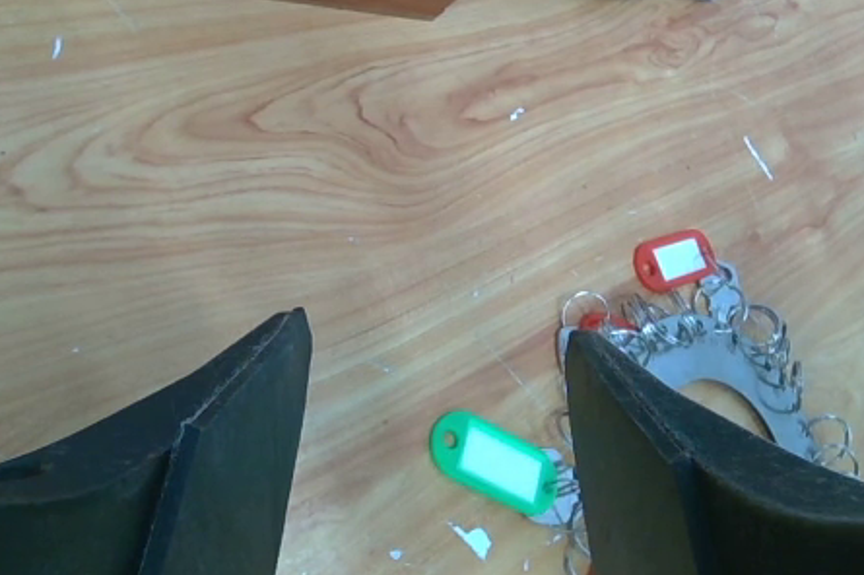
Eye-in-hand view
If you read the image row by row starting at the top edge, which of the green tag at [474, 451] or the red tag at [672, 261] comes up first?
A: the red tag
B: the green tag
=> A
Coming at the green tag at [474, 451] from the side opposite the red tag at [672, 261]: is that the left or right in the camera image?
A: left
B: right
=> A
